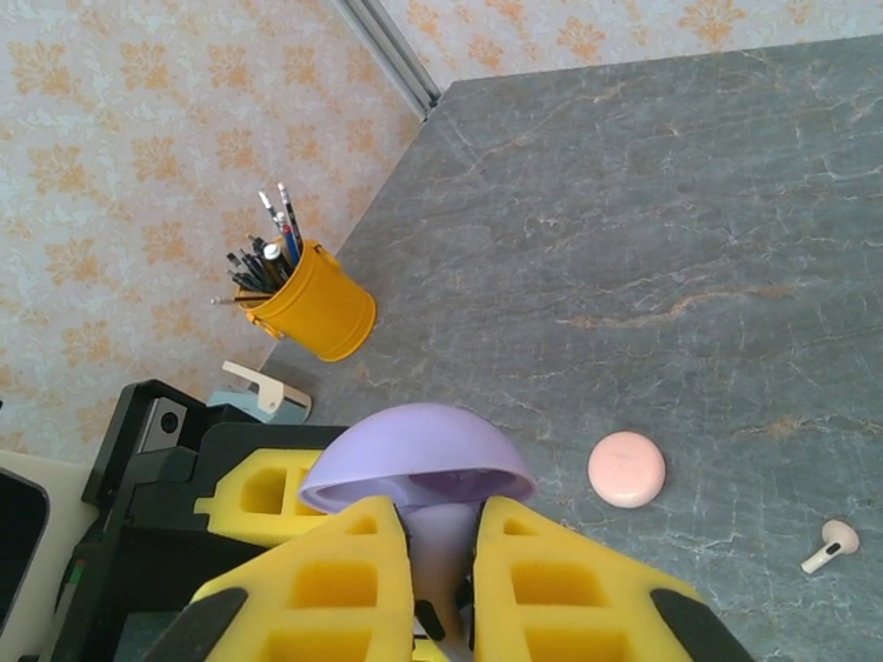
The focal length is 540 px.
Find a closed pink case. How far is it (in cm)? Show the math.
Location: (628, 470)
Opposite edges: (599, 442), (655, 497)
Apparent size = √((655 - 599)² + (497 - 442)²) = 78 px
True size ≈ 4.8 cm
Depth = focal length · true size / apparent size = 540 · 4.8 / 78 = 33.2 cm
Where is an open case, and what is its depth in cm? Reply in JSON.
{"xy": [415, 447], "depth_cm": 9.3}
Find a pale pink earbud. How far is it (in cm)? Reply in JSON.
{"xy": [828, 548], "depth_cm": 28.0}
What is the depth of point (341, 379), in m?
0.579
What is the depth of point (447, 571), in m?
0.087
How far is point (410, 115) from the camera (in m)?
0.836
